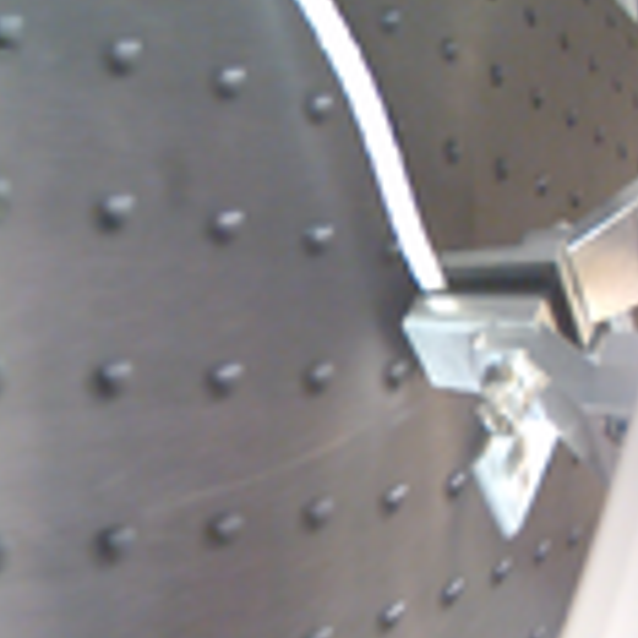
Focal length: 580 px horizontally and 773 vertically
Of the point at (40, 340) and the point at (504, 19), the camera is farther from the point at (504, 19).
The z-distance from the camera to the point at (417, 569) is 151mm.
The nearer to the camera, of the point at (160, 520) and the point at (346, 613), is the point at (160, 520).
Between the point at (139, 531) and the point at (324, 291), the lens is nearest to the point at (139, 531).
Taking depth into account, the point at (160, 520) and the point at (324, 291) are 54mm apart.
